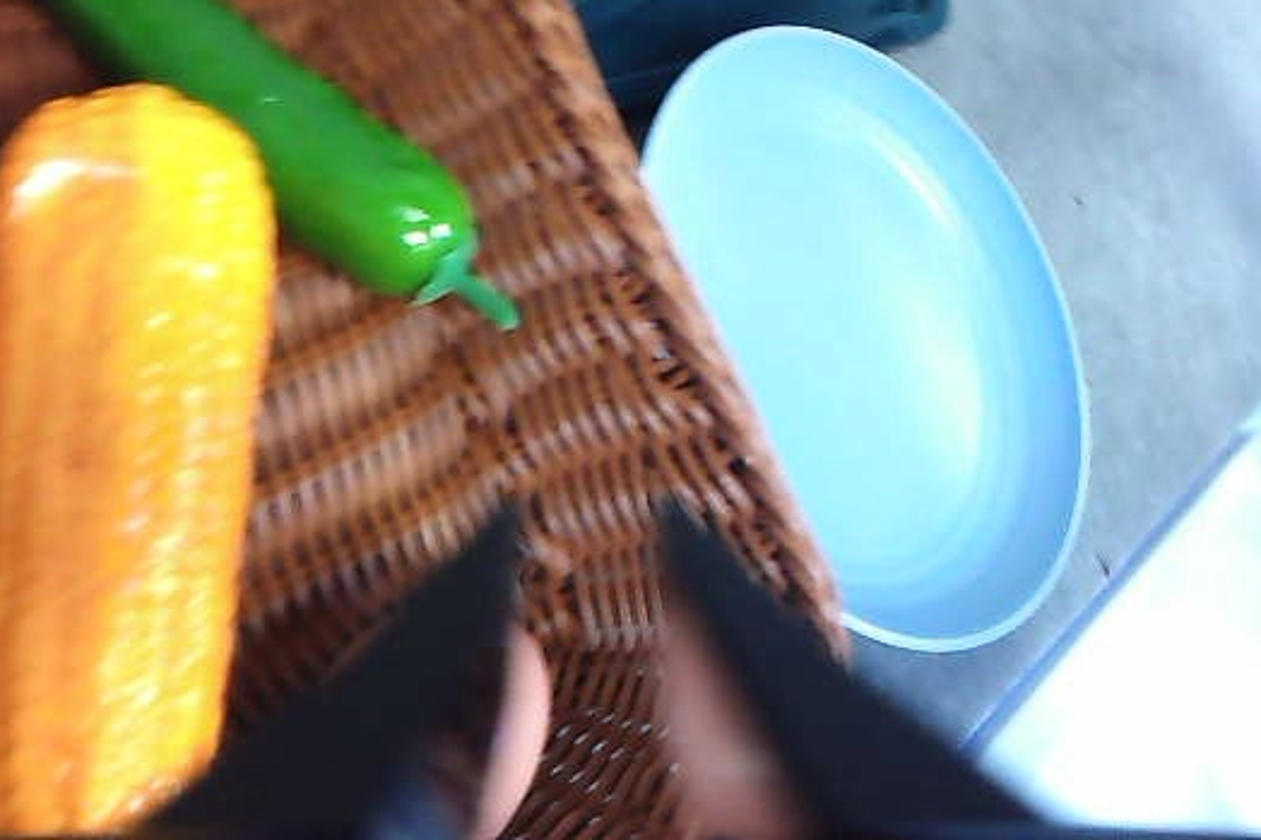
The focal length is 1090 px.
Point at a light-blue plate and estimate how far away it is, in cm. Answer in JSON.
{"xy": [865, 256], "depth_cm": 38.7}
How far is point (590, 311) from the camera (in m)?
0.253
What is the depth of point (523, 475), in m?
0.266
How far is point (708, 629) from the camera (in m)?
0.092
